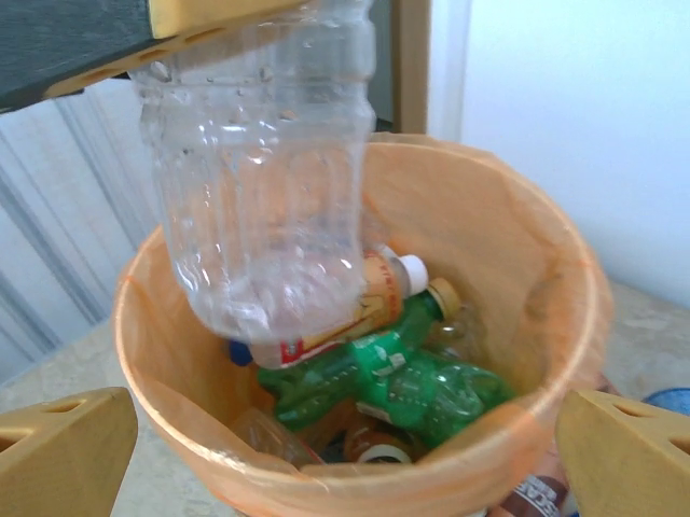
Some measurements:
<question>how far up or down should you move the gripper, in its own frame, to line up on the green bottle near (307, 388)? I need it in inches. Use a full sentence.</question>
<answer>The TCP, moving up or down in the gripper's own frame to center on the green bottle near (307, 388), needs to go 5.4 in down.</answer>
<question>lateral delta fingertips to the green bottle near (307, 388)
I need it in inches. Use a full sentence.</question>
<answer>In the left-right direction, the green bottle near (307, 388) is displaced from the claw by 1.0 in to the left.</answer>
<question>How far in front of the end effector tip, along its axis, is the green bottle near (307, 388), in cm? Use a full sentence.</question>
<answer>The approach depth from the fingertips to the green bottle near (307, 388) is about 14.8 cm.</answer>
